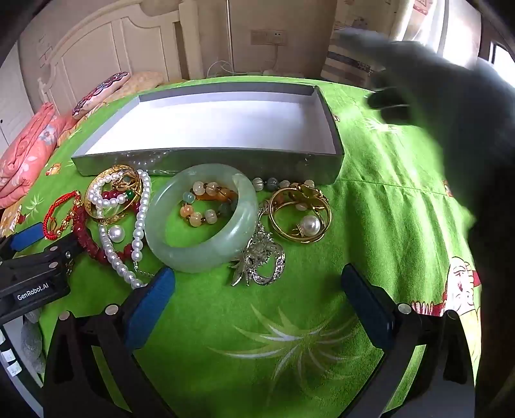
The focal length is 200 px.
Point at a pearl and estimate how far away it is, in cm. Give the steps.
Location: (310, 224)
Edge pixels: (302, 233), (317, 218)
Apparent size = √((317 − 302)² + (233 − 218)²) = 21 px
Actual size ≈ 1.4 cm
Distance = focal length × actual size / apparent size = 200 × 1.4 / 21 = 13.3 cm
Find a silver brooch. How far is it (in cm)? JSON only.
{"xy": [261, 247], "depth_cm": 11.7}
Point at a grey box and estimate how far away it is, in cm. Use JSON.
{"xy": [267, 129], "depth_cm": 20.6}
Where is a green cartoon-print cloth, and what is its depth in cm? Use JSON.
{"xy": [283, 349], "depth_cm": 8.9}
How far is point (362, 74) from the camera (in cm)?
52.5
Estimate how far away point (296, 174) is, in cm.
15.2
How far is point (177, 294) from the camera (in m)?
0.11
